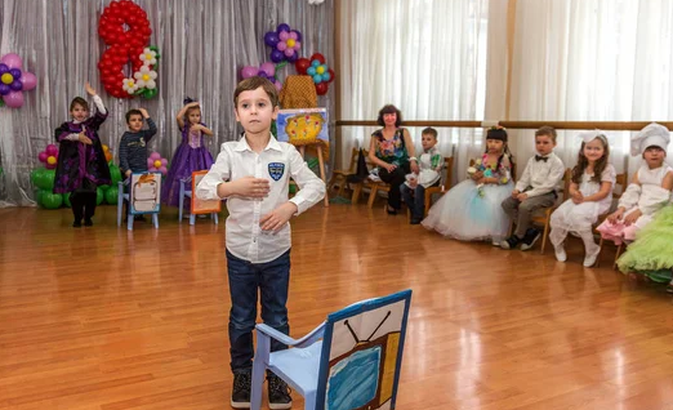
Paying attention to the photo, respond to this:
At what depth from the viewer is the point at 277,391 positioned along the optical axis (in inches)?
89.9

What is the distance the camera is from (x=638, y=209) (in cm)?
434

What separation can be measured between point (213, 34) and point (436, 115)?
10.5 feet

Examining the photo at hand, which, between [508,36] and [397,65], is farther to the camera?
[397,65]

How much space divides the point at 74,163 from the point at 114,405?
13.5 feet

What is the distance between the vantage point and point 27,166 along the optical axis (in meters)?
7.39

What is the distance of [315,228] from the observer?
596 centimetres

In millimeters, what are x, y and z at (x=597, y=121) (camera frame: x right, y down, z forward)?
(2112, -673, 5114)

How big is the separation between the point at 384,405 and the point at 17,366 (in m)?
1.65

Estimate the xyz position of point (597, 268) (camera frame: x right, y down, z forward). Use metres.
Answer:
(1.86, 0.45, 4.51)

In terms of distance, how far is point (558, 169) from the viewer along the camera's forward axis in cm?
513

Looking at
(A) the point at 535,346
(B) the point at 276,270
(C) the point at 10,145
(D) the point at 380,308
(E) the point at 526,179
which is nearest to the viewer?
(D) the point at 380,308

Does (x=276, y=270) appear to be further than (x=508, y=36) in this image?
No

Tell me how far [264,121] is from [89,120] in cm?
428

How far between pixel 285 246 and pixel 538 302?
6.47 ft

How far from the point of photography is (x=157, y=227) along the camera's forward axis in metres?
5.89

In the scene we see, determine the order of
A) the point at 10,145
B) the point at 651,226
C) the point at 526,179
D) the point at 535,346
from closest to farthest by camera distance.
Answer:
1. the point at 535,346
2. the point at 651,226
3. the point at 526,179
4. the point at 10,145

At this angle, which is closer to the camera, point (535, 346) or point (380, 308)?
point (380, 308)

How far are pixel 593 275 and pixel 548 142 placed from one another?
1310mm

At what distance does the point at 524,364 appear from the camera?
271 cm

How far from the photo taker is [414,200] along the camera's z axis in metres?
6.44

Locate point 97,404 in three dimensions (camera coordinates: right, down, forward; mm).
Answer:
(-864, 719, 2282)

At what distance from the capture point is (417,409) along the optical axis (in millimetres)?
2284
